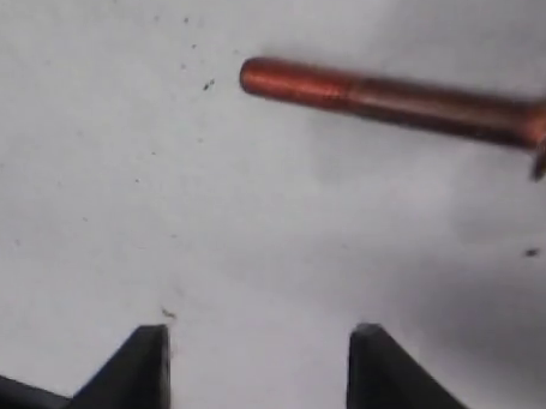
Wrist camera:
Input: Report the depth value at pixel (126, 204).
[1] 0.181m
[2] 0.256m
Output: 1
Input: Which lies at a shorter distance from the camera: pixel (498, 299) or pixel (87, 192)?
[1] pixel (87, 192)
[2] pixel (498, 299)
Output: 2
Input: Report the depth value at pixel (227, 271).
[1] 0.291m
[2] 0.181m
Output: 2
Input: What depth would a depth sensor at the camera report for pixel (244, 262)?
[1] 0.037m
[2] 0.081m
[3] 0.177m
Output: 3
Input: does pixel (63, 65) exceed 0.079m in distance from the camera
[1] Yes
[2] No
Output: 1
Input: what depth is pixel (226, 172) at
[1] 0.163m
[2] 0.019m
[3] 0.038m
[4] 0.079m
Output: 1
